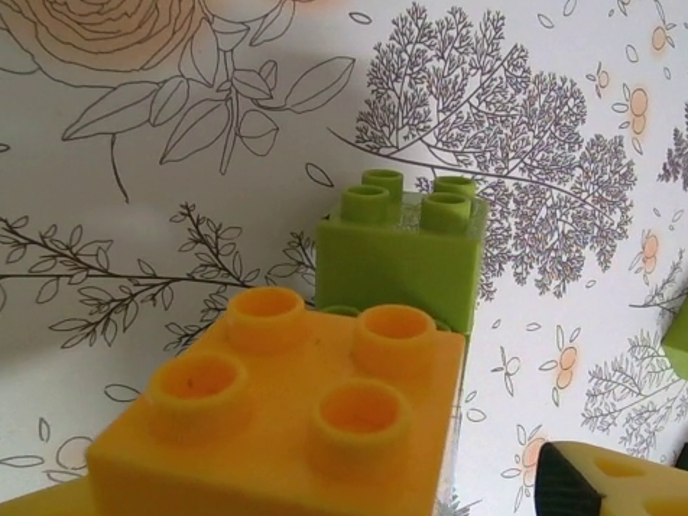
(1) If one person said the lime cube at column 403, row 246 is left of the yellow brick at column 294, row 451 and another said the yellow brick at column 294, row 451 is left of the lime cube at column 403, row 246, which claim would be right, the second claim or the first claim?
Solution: the second claim
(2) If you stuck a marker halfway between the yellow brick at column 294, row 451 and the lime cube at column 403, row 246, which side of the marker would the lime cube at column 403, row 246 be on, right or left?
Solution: right
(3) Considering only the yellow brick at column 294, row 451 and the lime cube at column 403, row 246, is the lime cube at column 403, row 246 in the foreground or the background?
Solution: the background
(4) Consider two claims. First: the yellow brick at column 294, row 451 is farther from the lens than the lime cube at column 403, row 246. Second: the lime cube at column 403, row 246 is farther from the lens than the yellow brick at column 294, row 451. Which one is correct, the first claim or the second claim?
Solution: the second claim
